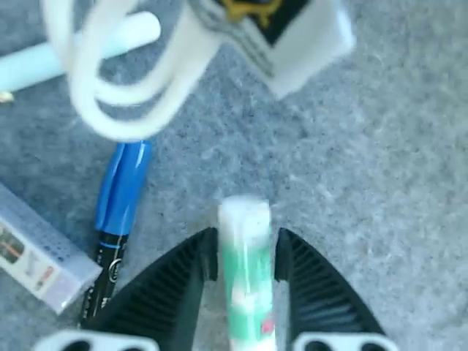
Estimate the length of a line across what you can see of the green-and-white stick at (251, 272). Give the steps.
True span ≈ 1.9 cm
Opposite edges: (223, 274), (271, 272)
Span in the image = √((271 − 223)² + (274 − 272)²) = 48 px
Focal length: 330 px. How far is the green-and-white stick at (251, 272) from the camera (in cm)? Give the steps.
Distance = focal length × true span / span in the image = 330 × 1.9 / 48 = 13.1 cm
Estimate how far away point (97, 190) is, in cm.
13.8
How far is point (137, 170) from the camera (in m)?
0.13
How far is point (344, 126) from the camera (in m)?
0.15
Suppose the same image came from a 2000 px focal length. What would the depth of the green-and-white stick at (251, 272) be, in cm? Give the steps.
Distance = focal length × true span / span in the image = 2000 × 1.9 / 48 = 79.2 cm
